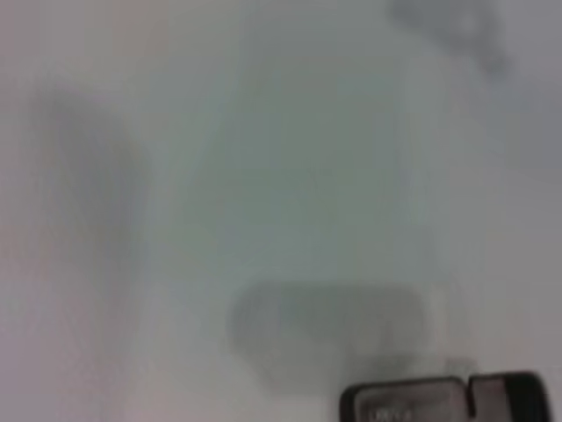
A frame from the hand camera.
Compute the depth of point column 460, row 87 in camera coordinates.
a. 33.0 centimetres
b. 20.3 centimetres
a

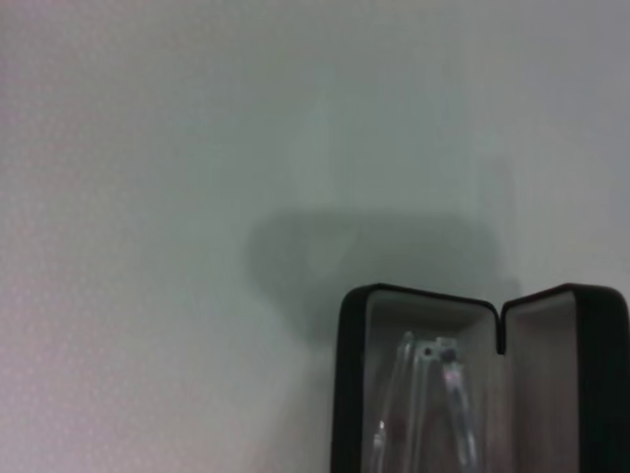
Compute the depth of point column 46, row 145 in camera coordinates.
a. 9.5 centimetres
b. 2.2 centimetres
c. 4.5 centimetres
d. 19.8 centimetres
d

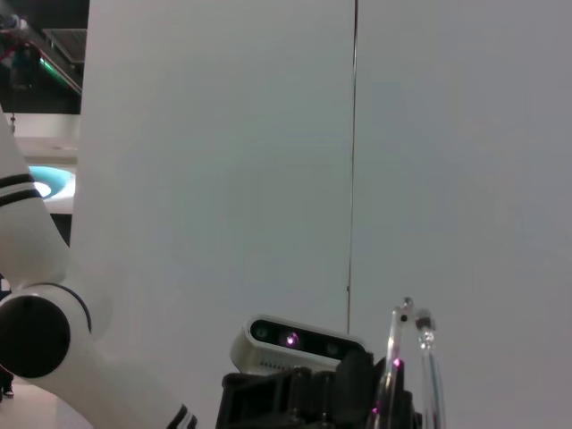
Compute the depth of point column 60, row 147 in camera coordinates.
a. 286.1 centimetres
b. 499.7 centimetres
b

